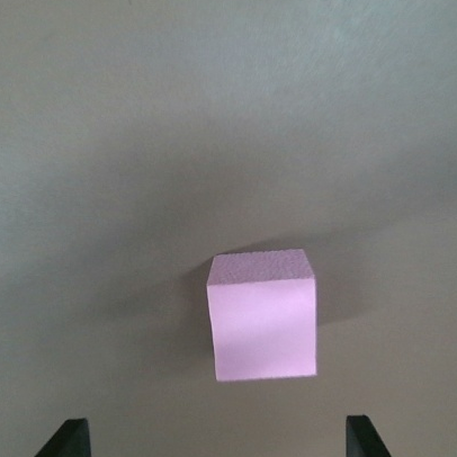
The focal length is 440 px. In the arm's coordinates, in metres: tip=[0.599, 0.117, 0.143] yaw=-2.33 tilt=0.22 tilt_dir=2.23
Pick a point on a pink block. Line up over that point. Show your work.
Pink block: pixel (261, 293)
Where the gripper would land: (231, 323)
Error right in the image ≈ 0.016 m
Error up in the image ≈ 0.018 m
Image right, in the arm's axes = (cos(yaw), sin(yaw)) = (cos(-2.33), sin(-2.33)) = (-0.688, -0.725)
Image up, in the arm's axes = (-sin(yaw), cos(yaw)) = (0.725, -0.688)
Move = error right × image right + error up × image up = 0.016 × (-0.688, -0.725) + 0.018 × (0.725, -0.688) = (0.002, -0.024) m
Target = tip + move = (0.599, 0.117) + (0.002, -0.024) = (0.601, 0.093) m
Length of the move = √(0.002² + (-0.024)²) = 0.024 m
Lined up to begin with (within 0.02 m)? 0.024 ≥ 0.02, so no
